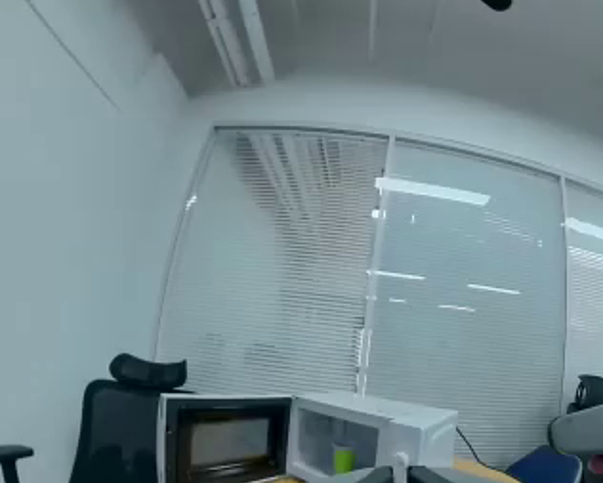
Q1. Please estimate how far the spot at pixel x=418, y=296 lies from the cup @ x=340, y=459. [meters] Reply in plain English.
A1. The estimated distance from the cup @ x=340, y=459 to the spot at pixel x=418, y=296 is 0.94 m.

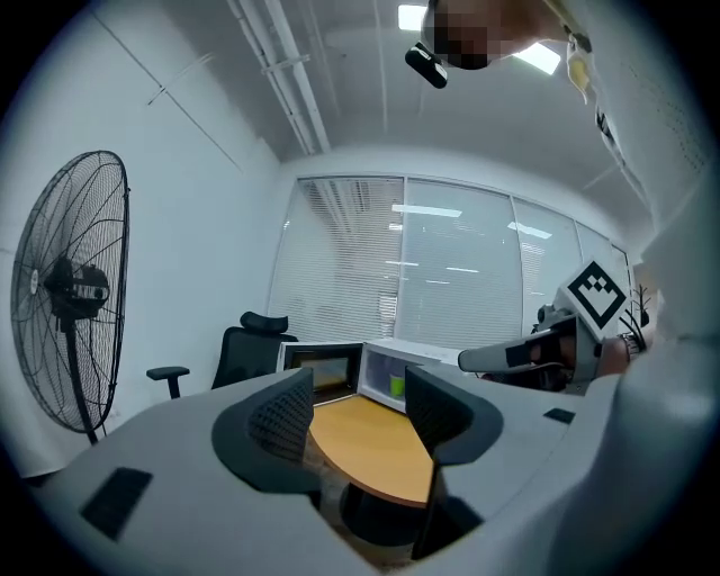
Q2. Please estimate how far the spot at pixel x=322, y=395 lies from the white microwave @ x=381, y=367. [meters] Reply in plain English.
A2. The estimated distance from the white microwave @ x=381, y=367 to the spot at pixel x=322, y=395 is 0.30 m.

